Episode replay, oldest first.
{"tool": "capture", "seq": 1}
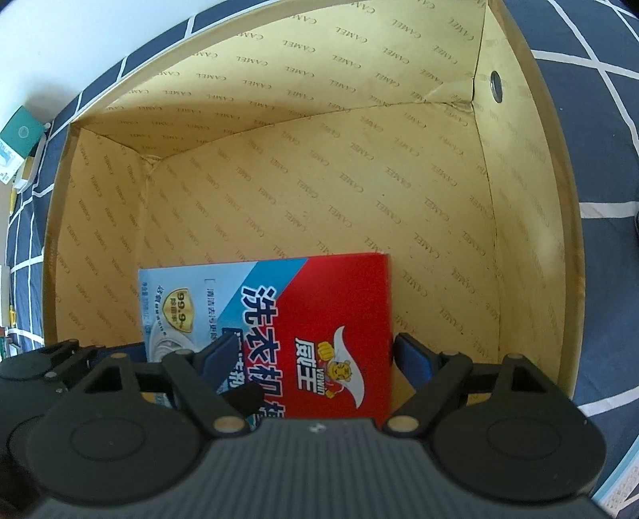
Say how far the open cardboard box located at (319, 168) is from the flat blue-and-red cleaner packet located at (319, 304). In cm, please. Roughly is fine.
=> Straight line: 11 centimeters.
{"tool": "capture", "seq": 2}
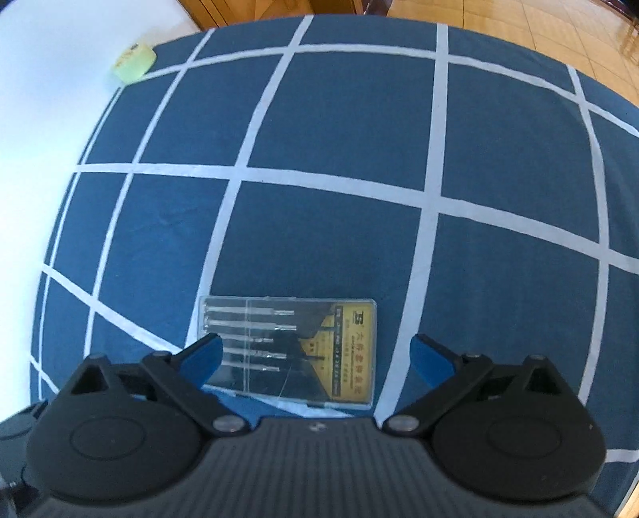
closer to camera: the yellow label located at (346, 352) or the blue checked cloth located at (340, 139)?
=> The yellow label is closest.
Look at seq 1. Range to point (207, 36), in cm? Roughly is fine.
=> Its depth is about 12 centimeters.
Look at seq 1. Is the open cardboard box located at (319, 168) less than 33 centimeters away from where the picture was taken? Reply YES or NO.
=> YES
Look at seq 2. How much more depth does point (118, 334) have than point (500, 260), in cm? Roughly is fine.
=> About 7 centimeters.
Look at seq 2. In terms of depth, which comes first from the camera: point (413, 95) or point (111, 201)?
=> Point (413, 95) is closer.
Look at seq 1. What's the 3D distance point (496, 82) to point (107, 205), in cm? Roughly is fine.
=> Approximately 31 centimeters.
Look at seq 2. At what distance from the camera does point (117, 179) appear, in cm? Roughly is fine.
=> Approximately 27 centimeters.
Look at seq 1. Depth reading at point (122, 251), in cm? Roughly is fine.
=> Estimated at 24 centimeters.
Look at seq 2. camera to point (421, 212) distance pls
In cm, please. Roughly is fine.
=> Close to 18 centimeters.
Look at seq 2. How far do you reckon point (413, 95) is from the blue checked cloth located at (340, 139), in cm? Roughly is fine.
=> That's roughly 7 centimeters.
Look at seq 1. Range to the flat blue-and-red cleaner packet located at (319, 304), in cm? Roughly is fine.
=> Close to 14 centimeters.
